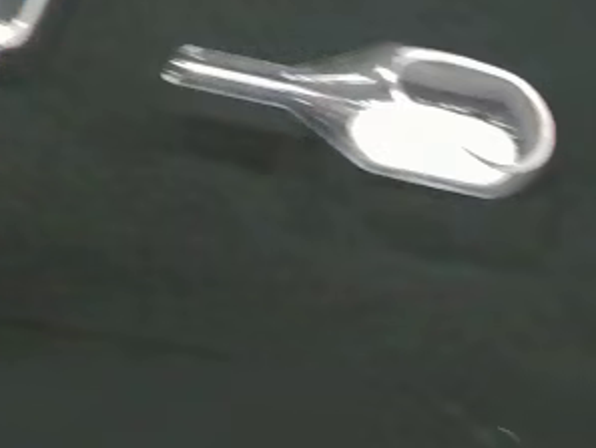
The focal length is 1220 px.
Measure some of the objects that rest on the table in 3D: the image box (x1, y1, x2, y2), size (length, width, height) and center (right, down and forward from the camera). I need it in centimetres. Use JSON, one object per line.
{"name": "clear plastic scoop", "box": [163, 44, 556, 199], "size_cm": [10.7, 3.0, 1.9], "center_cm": [1.5, -3.1, 33.1]}

